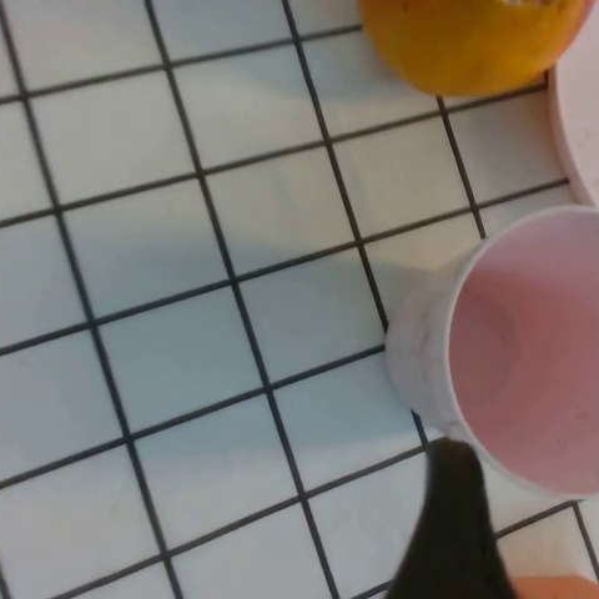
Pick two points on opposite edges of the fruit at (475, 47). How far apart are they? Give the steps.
True size ≈ 6.5 cm
Endpoints: (377, 47), (565, 47)
Apparent size = 565 - 377 = 188 px
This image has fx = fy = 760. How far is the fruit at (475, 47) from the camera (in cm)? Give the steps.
Distance from the camera = focal length * true size / apparent size = 760 * 6.5 / 188 = 26.3 cm
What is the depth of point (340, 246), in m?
0.294
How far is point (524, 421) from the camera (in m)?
0.271
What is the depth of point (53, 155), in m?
0.271
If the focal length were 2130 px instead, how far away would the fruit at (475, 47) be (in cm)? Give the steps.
Distance from the camera = focal length * true size / apparent size = 2130 * 6.5 / 188 = 73.6 cm
